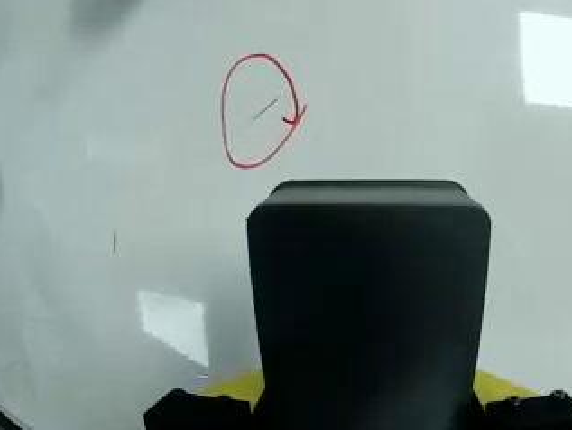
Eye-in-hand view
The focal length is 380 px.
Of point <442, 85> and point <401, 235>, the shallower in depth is point <401, 235>.
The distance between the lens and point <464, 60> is 153 mm.
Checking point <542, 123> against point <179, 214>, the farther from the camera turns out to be point <179, 214>.
